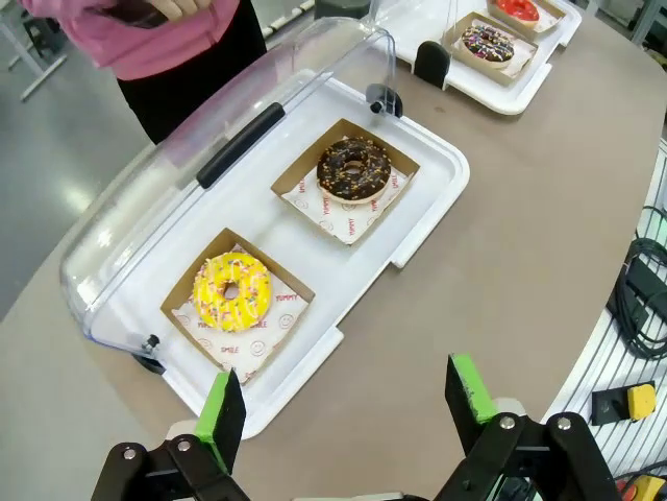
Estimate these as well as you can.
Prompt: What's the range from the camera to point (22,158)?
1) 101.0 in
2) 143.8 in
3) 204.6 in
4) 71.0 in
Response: 4

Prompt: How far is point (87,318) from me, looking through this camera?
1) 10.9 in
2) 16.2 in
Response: 1

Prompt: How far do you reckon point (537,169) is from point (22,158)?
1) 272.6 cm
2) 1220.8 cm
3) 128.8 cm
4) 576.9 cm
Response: 1

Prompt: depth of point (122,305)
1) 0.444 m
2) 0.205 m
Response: 1

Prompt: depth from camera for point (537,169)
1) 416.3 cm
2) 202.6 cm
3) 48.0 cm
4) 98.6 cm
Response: 3

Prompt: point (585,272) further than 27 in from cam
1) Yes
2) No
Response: 2

